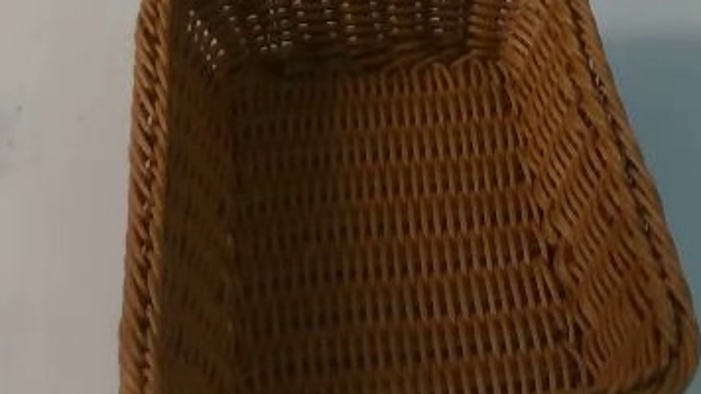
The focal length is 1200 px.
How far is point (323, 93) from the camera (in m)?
0.58
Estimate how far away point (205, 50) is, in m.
0.56
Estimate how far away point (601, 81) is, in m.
0.49
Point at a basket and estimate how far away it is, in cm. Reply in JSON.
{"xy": [402, 274], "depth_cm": 50.3}
